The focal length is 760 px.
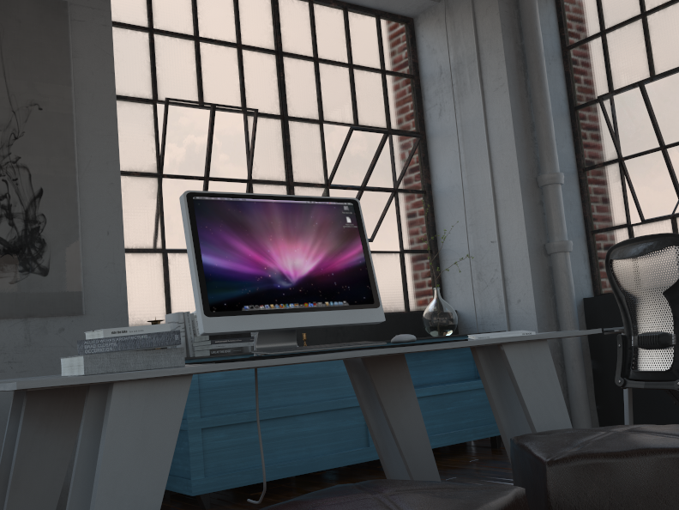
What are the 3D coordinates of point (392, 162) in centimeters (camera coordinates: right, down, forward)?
(37, -65, 537)

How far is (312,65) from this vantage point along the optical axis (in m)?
5.28

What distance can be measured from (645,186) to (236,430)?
3.23m

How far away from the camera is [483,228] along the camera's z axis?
5.34 metres

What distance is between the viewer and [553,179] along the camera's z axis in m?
5.08

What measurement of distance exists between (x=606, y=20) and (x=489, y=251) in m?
1.79

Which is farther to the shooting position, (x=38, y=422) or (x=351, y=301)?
(x=351, y=301)

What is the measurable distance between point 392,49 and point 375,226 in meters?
1.34

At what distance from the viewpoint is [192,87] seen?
4.68 meters

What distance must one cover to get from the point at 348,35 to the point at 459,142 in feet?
3.65

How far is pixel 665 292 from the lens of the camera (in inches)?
131

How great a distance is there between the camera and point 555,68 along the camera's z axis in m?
5.50

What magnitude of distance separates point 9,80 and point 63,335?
128 centimetres

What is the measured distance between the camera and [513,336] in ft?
8.72

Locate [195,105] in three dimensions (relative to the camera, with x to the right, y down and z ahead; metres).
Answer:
(-0.86, -0.89, 4.50)

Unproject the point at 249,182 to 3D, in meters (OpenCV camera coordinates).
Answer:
(-0.58, -0.46, 4.81)

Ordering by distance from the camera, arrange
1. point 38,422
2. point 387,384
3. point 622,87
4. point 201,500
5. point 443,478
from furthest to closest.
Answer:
point 622,87 → point 443,478 → point 201,500 → point 387,384 → point 38,422

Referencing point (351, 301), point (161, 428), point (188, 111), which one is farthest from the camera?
point (188, 111)

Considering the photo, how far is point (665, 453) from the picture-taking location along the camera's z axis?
1.74 meters

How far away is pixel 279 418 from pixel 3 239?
1604mm

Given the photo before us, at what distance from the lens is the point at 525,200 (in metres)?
5.08

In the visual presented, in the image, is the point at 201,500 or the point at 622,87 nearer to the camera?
the point at 201,500

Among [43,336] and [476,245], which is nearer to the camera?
[43,336]
